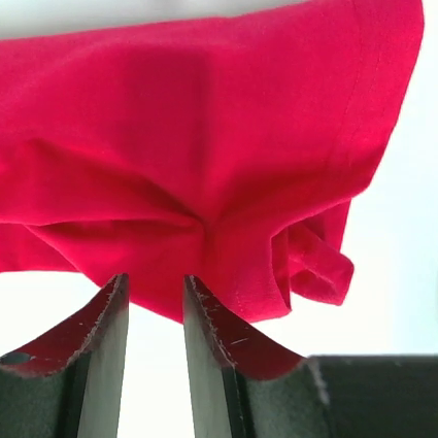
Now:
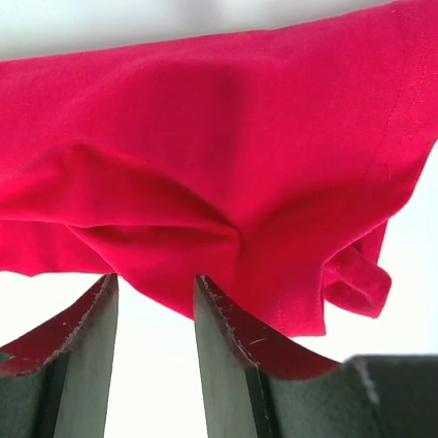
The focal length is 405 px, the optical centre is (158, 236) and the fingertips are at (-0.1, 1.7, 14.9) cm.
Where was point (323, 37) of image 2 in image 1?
[281, 24]
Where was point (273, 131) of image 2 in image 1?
[234, 119]
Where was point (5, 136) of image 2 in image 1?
out of view
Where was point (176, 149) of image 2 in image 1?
[136, 140]
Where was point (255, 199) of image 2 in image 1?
[217, 189]
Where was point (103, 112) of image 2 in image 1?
[58, 100]
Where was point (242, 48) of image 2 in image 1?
[201, 35]
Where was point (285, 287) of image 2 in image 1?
[250, 276]
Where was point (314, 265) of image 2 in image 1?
[279, 253]
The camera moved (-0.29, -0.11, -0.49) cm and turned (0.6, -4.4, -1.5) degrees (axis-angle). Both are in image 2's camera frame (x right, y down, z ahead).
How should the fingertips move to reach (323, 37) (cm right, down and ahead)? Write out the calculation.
Same point in image 1: (281, 24)
Lens distortion: small
Corrected for the turn = (281, 24) rotated by (-0.6, 4.4, 1.5) degrees = (321, 27)
Disparity in y = 27 - 37 = -10 px
Pixels from centre = 27 - 236 = -209 px
Depth = (focal length * move down - pixels from centre * move ahead) / disparity = (405 * (-0.11) - (-209) * (-0.49)) / (-10) = (-44.55 - 102.41) / (-10) = -146.96 / (-10) = 14.7 cm
Right of the camera = (x - centre x) * depth / focal length = (323 - 158) * 14.7 / 405 = 6.0 cm
Down from the camera = (y - centre y) * depth / focal length = (37 - 236) * 14.7 / 405 = -7.2 cm
Offset = (right, down, depth) - fingertips = (6.0, -7.2, 14.7) - (-0.1, 1.7, 14.9) = (6.1, -8.9, -0.2) cm
Between the fingers? no
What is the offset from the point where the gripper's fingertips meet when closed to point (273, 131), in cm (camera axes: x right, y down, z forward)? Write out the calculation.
Same point in image 1: (234, 119)
Lens distortion: small
Corrected for the turn = (234, 119) rotated by (-0.6, 4.4, 1.5) degrees = (270, 124)
Disparity in y = 124 - 131 = -7 px, too small to triangulate
Estimated depth ~ 15.5 cm
Right of the camera = (x - centre x) * depth / focal length = (273 - 158) * 15.5 / 405 = 4.4 cm
Down from the camera = (y - centre y) * depth / focal length = (131 - 236) * 15.5 / 405 = -4.0 cm
Offset = (right, down, depth) - fingertips = (4.4, -4.0, 15.5) - (-0.1, 1.7, 14.9) = (4.5, -5.7, 0.6) cm
Between the fingers? no
